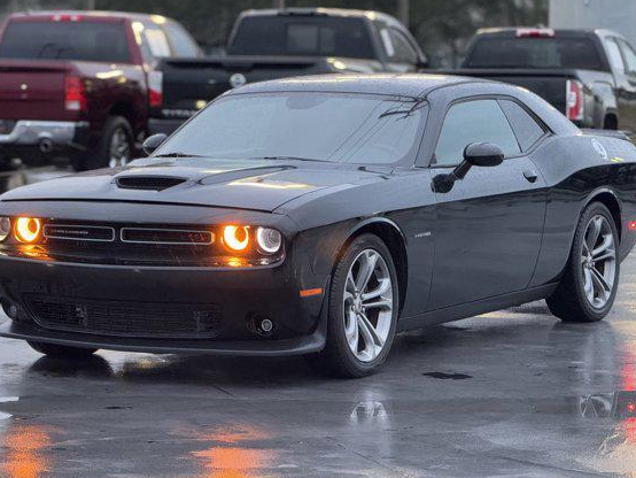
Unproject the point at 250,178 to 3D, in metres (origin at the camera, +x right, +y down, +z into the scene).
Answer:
(-0.31, -0.28, 8.93)

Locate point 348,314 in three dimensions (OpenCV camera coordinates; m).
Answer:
(0.14, 0.35, 8.87)

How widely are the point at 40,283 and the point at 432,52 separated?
45.9m

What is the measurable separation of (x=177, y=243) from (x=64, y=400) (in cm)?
85

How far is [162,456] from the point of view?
6998 mm

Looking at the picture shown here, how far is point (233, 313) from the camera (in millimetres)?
8450

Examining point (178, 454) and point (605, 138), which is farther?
point (605, 138)

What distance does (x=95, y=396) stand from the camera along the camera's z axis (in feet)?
27.3

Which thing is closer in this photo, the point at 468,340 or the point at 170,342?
the point at 170,342

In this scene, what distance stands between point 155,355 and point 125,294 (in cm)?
109

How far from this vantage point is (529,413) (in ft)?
26.3

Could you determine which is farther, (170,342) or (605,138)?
(605,138)

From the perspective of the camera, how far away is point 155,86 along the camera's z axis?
832 inches

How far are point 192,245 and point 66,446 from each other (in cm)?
152

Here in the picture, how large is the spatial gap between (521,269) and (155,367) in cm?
213

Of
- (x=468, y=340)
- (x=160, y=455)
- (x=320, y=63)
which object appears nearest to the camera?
(x=160, y=455)

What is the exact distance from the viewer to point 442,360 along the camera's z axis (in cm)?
951

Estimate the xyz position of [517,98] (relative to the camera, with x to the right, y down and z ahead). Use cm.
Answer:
(112, -79, 1078)

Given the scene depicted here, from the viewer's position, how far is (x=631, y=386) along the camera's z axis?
8.72 meters

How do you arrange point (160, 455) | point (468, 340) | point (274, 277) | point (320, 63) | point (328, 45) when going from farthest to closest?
1. point (328, 45)
2. point (320, 63)
3. point (468, 340)
4. point (274, 277)
5. point (160, 455)

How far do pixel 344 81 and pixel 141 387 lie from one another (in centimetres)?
249

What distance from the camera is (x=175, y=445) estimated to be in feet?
23.7

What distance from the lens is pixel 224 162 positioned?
9.52m
